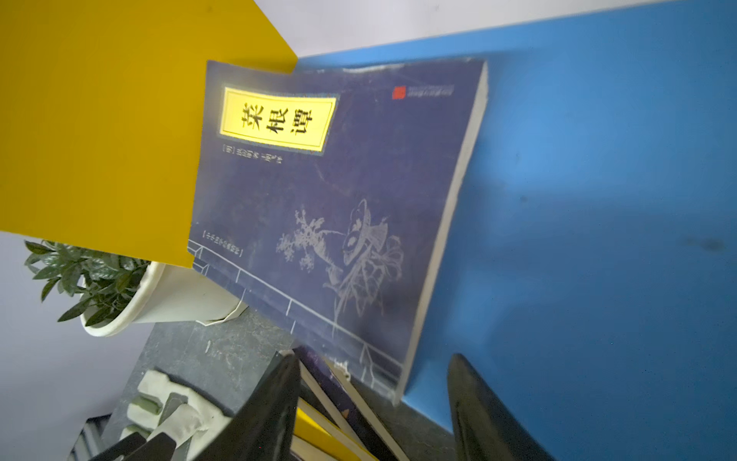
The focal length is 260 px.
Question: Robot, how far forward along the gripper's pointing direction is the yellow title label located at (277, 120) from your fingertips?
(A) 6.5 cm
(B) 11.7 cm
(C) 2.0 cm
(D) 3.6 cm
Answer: B

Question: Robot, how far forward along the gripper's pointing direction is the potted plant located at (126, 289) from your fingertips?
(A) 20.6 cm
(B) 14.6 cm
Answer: B

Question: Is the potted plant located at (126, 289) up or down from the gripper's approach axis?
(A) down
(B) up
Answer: A

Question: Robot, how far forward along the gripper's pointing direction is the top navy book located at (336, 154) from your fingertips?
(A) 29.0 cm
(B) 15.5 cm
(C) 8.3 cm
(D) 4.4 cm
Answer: C

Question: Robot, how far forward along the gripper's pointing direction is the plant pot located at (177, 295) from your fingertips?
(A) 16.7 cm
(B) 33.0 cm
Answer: A

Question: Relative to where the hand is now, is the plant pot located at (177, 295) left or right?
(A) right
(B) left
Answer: B

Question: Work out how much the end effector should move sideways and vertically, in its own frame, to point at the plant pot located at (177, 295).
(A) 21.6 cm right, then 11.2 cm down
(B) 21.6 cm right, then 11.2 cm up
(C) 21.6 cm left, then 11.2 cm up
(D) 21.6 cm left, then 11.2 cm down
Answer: D

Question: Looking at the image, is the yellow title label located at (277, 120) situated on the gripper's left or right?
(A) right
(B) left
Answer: B

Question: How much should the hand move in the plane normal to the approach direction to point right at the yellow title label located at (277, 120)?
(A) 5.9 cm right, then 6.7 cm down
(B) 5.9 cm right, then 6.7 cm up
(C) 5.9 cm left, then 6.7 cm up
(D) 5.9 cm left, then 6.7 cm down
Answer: C

